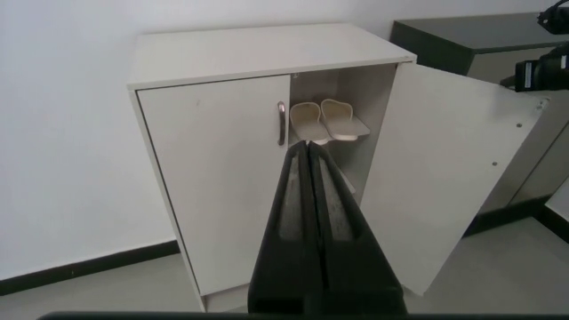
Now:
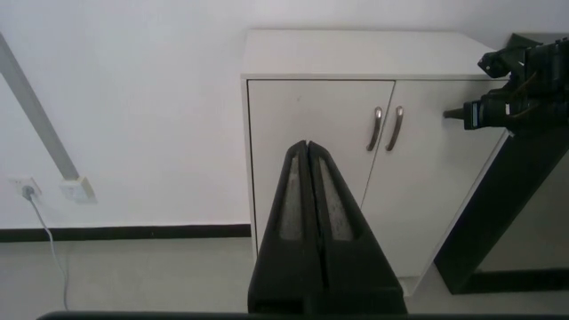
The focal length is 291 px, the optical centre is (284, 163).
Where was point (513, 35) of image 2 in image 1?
[394, 22]
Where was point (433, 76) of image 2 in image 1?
[325, 66]
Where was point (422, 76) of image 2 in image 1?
[315, 67]
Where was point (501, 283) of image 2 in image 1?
hidden
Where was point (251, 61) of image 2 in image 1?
[139, 70]
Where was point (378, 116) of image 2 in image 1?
[282, 110]
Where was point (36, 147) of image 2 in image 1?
out of view
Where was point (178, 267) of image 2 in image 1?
[111, 301]
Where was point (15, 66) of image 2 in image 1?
out of view
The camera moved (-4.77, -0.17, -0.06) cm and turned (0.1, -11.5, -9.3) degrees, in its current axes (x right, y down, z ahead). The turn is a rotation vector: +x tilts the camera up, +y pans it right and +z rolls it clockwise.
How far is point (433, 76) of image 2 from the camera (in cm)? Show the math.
In image 1: (325, 66)
Lens distortion: small
Corrected for the turn = (325, 66) rotated by (-0.1, 11.5, 9.3) degrees = (403, 74)
Parallax in x = 403 - 433 = -30 px
Pixels from centre = 403 - 284 = 119 px
Depth = (focal length × move right - pixels from centre × move ahead) / parallax = (291 × (-4.77) - 119 × (-0.06)) / (-30) = (-1388.07 - (-7.14)) / (-30) = -1380.93 / (-30) = 46.0 cm
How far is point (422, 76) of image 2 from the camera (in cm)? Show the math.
In image 1: (315, 67)
Lens distortion: small
Corrected for the turn = (315, 67) rotated by (-0.1, 11.5, 9.3) degrees = (392, 74)
Parallax in x = 392 - 422 = -30 px
Pixels from centre = 392 - 284 = 108 px
Depth = (focal length × move right - pixels from centre × move ahead) / parallax = (291 × (-4.77) - 108 × (-0.06)) / (-30) = (-1388.07 - (-6.48)) / (-30) = -1381.59 / (-30) = 46.1 cm
